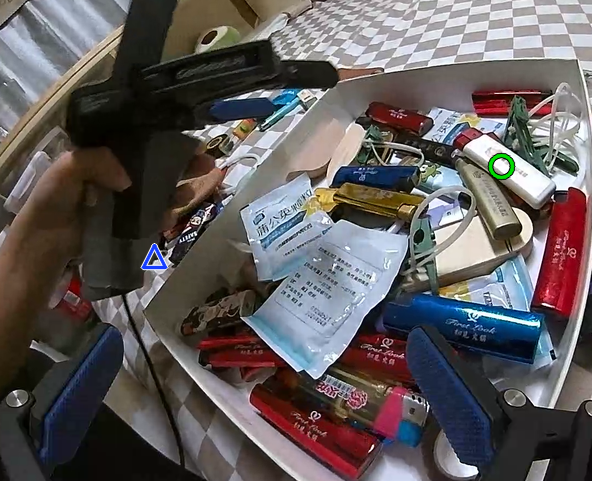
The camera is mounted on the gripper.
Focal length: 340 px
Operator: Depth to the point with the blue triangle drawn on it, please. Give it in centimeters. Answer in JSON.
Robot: {"value_cm": 20.5}
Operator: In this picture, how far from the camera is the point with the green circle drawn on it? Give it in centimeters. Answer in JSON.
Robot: {"value_cm": 18.0}
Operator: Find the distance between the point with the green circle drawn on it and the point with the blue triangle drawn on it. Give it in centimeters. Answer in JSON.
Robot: {"value_cm": 22.9}
